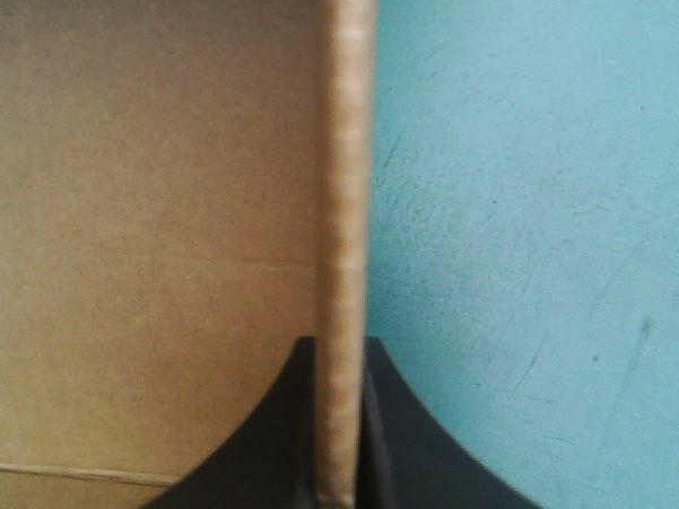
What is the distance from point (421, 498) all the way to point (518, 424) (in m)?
0.314

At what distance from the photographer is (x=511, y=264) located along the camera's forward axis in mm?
371

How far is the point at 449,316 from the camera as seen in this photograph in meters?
0.370

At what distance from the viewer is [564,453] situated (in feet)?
1.140

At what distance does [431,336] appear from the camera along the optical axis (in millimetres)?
369

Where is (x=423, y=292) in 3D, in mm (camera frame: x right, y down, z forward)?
(56, 26, 375)

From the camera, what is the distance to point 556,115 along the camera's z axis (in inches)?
15.09

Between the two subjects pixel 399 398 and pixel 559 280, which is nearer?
pixel 399 398

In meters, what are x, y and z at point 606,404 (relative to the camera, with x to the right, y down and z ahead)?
(0.162, 0.091, 0.349)

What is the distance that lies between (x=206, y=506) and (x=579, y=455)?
0.337 metres

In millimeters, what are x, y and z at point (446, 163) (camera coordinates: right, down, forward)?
(75, -64, 388)

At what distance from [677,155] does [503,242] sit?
0.410ft

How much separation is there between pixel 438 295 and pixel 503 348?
0.170 ft

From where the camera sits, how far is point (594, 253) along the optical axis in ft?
1.198

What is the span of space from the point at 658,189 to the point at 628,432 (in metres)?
0.155

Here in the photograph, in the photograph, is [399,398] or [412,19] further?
[412,19]

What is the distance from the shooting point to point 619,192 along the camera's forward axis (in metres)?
0.369

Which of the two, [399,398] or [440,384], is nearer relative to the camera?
[399,398]

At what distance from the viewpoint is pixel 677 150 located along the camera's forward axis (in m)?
0.369

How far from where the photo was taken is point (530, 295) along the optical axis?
0.366 meters

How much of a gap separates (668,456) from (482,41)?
29.3cm
